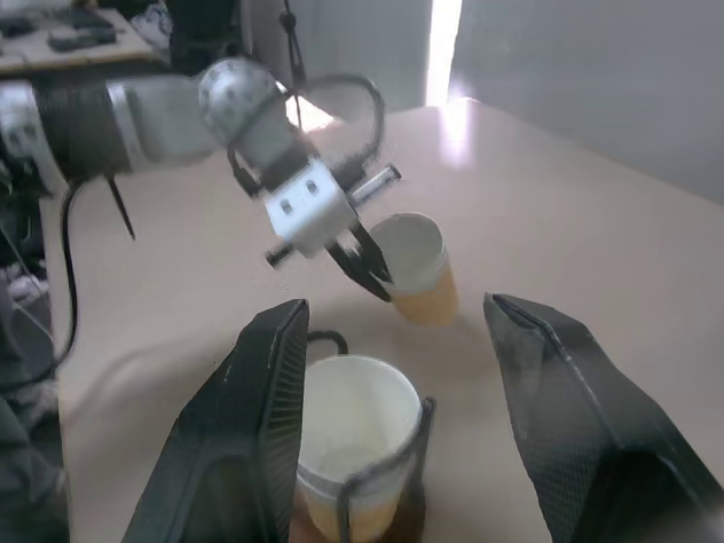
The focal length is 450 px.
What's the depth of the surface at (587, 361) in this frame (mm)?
70 mm
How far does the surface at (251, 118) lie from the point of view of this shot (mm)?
293 mm
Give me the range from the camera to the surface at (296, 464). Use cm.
7.9 cm
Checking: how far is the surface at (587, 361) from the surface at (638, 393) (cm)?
0.8 cm
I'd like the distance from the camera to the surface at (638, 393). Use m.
0.066 m
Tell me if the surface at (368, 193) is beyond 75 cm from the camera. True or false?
False
